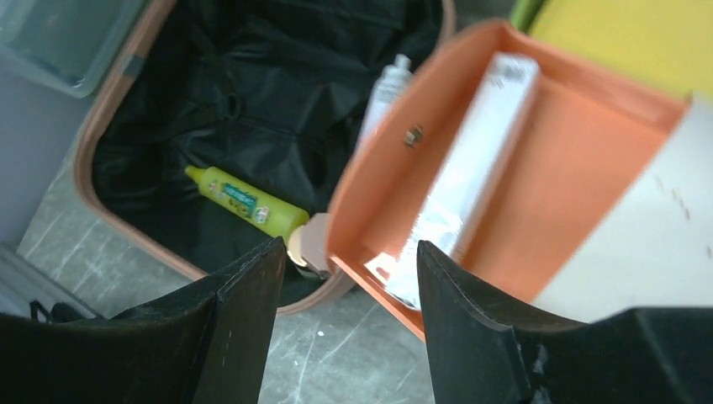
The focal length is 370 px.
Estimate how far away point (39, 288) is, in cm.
59.6
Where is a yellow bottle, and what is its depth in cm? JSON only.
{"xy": [266, 210], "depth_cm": 45.2}
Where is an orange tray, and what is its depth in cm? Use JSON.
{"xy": [602, 121], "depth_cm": 22.8}
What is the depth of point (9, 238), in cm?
65.4
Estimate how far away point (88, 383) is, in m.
0.048
